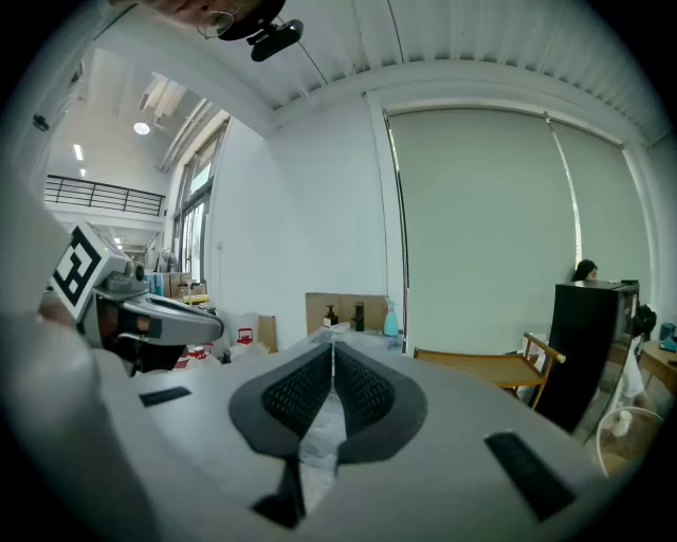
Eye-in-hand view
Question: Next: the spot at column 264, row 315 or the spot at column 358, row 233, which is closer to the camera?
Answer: the spot at column 358, row 233

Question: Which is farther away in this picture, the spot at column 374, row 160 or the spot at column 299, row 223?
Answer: the spot at column 299, row 223

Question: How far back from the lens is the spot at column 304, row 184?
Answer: about 1.226 metres

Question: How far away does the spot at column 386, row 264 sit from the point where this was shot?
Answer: about 0.956 metres

